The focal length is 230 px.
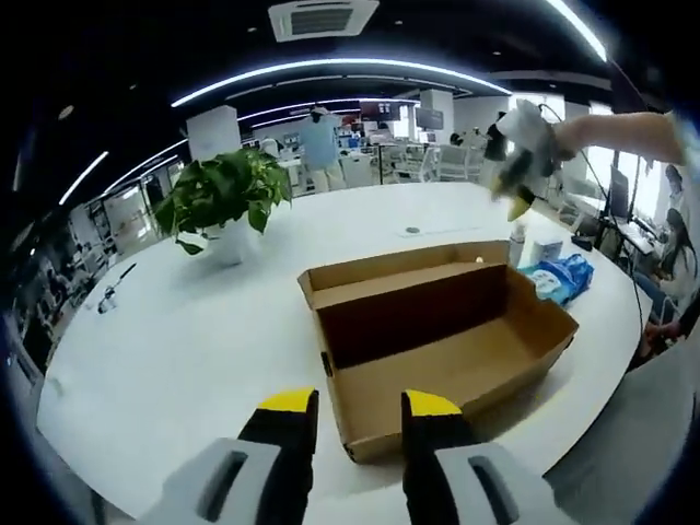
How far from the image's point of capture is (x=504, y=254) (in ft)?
1.026

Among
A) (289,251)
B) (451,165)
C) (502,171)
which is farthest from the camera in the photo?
(451,165)

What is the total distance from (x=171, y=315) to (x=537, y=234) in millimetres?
1063

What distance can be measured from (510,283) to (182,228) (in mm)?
664

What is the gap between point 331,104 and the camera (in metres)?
4.799

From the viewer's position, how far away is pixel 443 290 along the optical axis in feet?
0.948

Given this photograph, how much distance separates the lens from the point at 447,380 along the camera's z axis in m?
0.257

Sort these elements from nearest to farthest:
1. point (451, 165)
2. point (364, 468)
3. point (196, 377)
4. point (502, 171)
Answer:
point (364, 468)
point (196, 377)
point (502, 171)
point (451, 165)

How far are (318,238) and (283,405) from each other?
1.830 feet

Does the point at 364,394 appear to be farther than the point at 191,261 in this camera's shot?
No

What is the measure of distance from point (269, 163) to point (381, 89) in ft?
20.742

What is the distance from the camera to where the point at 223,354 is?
0.310 m

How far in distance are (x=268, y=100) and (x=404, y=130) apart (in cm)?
360.1

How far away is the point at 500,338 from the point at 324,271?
310 millimetres

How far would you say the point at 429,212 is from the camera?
0.728 m

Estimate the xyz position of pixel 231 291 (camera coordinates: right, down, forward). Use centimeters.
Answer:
(-28.4, 1.4, 44.8)

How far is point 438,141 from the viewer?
10.166 ft

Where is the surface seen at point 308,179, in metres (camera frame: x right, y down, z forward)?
(-0.702, -1.411, 2.817)

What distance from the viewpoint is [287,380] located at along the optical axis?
276 millimetres

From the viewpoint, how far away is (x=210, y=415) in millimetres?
224

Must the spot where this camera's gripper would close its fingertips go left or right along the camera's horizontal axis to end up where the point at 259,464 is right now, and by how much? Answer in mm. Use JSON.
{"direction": "left", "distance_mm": 28}

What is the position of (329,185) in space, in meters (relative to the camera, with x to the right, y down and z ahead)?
(-0.389, -1.231, 2.651)

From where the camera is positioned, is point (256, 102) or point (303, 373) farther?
point (256, 102)

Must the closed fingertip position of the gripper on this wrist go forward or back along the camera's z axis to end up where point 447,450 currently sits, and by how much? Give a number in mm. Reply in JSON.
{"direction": "back", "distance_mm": 68}

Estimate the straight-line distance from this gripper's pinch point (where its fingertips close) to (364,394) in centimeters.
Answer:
15.2

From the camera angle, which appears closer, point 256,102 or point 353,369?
point 353,369

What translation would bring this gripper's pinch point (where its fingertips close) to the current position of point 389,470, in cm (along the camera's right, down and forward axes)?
(3.2, 13.9, 5.3)
